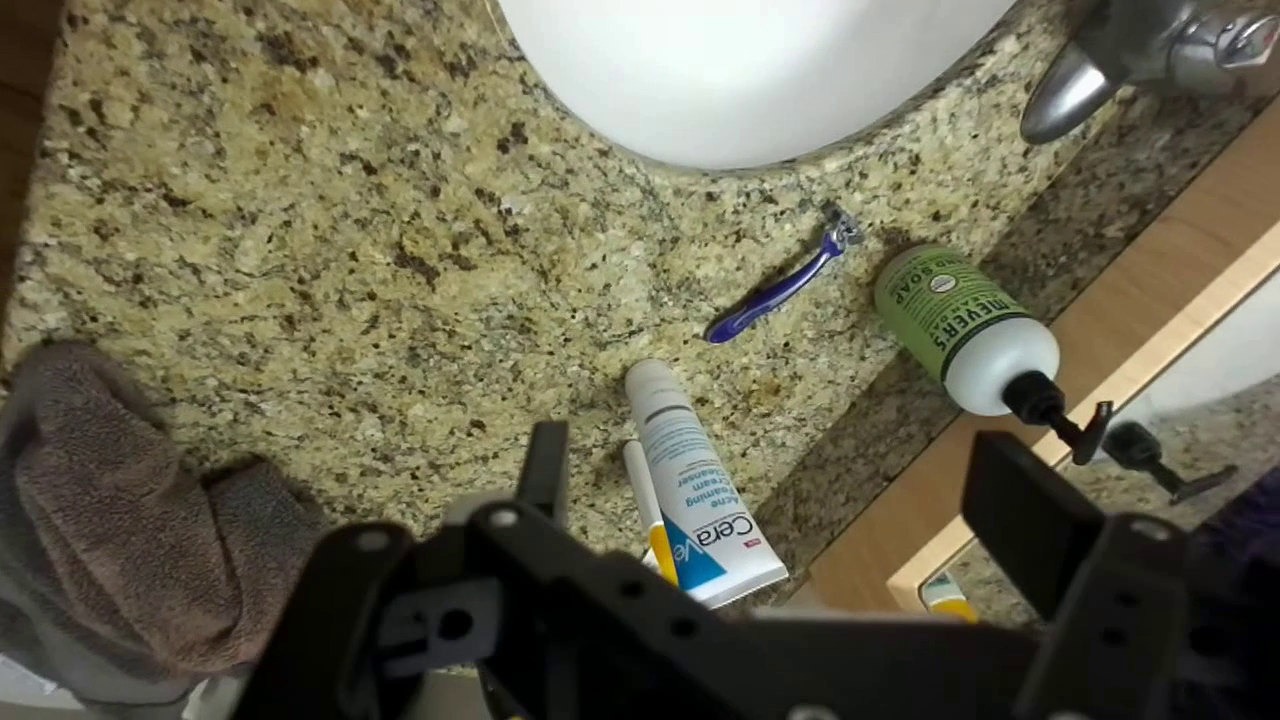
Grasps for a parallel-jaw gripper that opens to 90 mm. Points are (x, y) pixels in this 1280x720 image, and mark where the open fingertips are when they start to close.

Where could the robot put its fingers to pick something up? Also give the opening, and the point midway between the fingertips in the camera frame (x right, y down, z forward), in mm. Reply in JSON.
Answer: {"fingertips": [[769, 247], [822, 281]], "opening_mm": 53, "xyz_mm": [107, -67, 501]}

